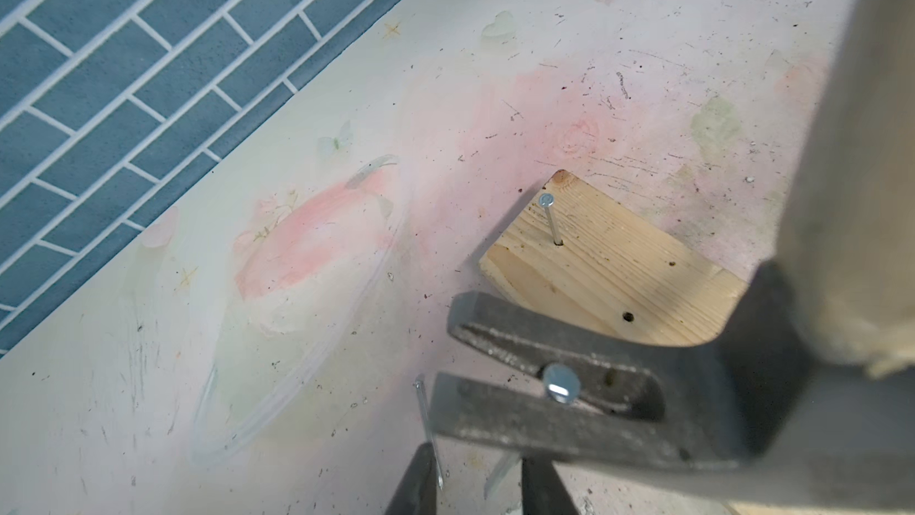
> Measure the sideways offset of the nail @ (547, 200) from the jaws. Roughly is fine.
Roughly 4cm to the right.
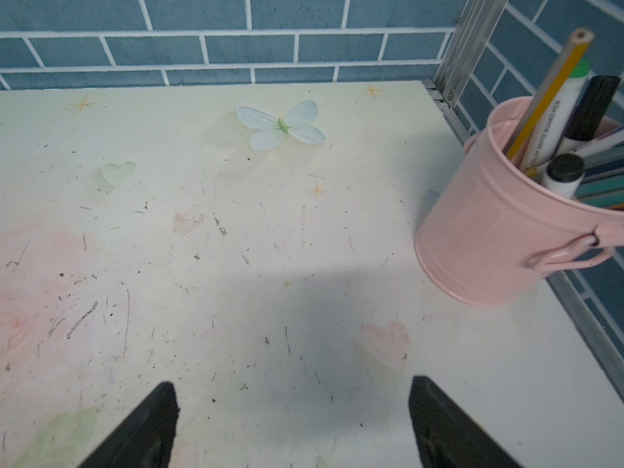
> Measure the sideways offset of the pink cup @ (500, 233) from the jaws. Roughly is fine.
Roughly 13cm to the right.
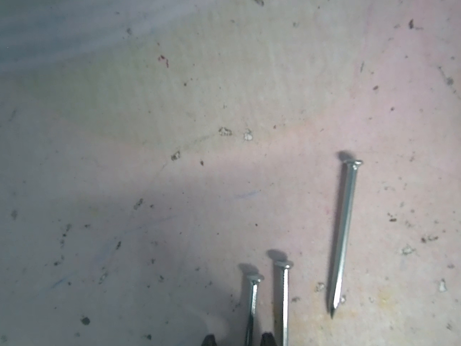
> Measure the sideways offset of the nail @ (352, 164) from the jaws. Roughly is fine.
Roughly 5cm to the right.
